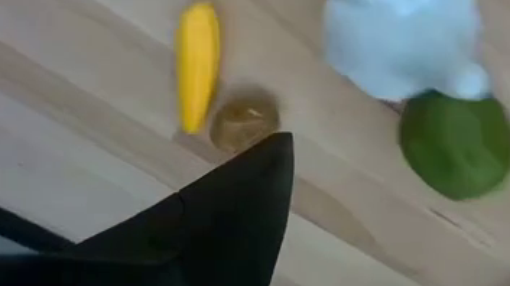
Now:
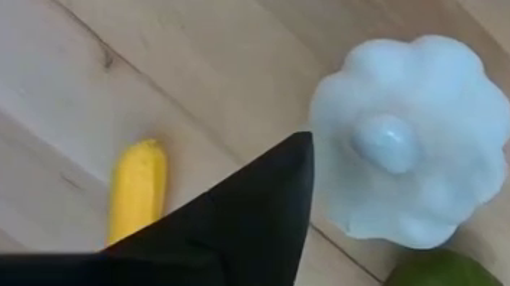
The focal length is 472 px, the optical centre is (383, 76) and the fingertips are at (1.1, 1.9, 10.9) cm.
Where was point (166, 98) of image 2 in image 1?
out of view
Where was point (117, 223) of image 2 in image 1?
[185, 73]
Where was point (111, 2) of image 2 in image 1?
out of view
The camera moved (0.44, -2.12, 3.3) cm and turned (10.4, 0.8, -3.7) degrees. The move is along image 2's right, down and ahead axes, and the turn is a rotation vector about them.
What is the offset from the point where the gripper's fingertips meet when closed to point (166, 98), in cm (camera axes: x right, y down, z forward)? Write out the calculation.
In image 1: out of view, so can't triangulate
Depth by eye: about 15.8 cm
Right of the camera = (x - centre x) * depth / focal length = (166 - 383) * 15.8 / 472 = -7.3 cm
Down from the camera = (y - centre y) * depth / focal length = (98 - 76) * 15.8 / 472 = 0.7 cm
From the fingertips = (right, down, depth) - fingertips = (-7.3, 0.7, 15.8) - (1.1, 1.9, 10.9) = (-8.4, -1.2, 4.9) cm
Is that point where the fingertips would close? no
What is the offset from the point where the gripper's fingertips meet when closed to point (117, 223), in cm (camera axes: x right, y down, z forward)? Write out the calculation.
In image 1: (185, 73)
Lens distortion: small
Without the rotation = (185, 73) rotated by (-10.4, -0.8, 3.7) degrees = (172, 146)
Parallax in y = 146 - 223 = -77 px
Pixels from centre = 146 - 76 = 70 px
Depth = (focal length * move down - pixels from centre * move ahead) / parallax = (472 * (-2.12) - 70 * 3.3) / (-77) = (-1000.64 - 231) / (-77) = -1231.64 / (-77) = 16.0 cm
Right of the camera = (x - centre x) * depth / focal length = (117 - 383) * 16.0 / 472 = -9.0 cm
Down from the camera = (y - centre y) * depth / focal length = (223 - 76) * 16.0 / 472 = 5.0 cm
From the fingertips = (right, down, depth) - fingertips = (-9.0, 5.0, 16.0) - (1.1, 1.9, 10.9) = (-10.1, 3.1, 5.1) cm
Is that point where the fingertips would close? no
